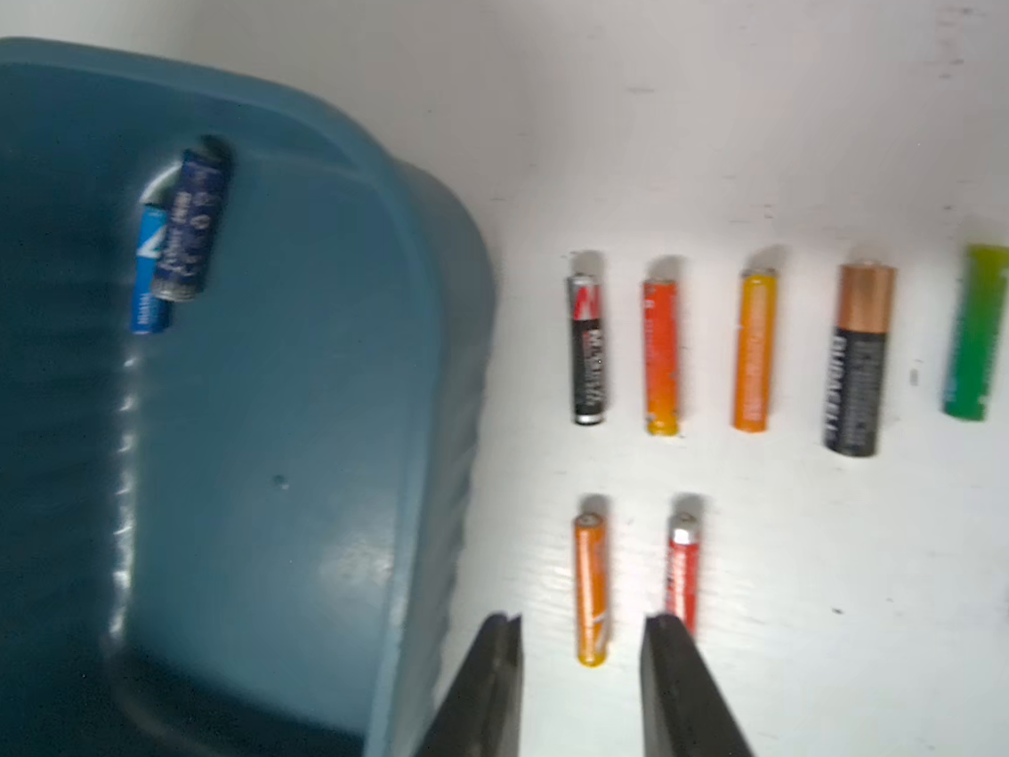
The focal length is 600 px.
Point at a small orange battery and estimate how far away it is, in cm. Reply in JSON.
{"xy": [592, 581], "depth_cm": 18.4}
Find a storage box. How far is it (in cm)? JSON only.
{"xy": [81, 516], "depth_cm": 22.2}
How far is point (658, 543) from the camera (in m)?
0.19
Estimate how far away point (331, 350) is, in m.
0.20
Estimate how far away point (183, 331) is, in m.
0.22
